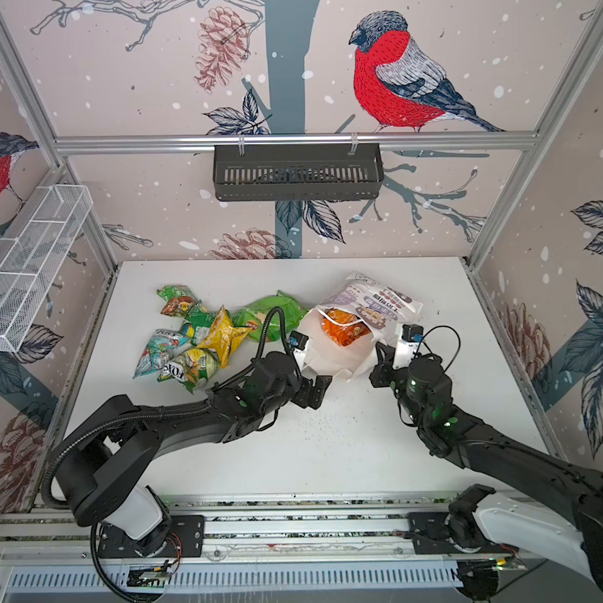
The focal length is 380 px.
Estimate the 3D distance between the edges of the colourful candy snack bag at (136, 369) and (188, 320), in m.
0.181
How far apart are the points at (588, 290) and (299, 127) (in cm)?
73.8
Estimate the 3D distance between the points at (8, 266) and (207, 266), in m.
0.587
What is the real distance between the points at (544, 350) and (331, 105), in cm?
79.7
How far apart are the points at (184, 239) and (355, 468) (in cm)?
81.3
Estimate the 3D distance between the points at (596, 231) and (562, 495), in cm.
57.3
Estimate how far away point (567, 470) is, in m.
0.480
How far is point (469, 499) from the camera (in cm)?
66.4
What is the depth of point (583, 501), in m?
0.439
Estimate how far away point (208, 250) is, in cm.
123.7
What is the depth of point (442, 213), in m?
1.141
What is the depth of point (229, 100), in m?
0.894
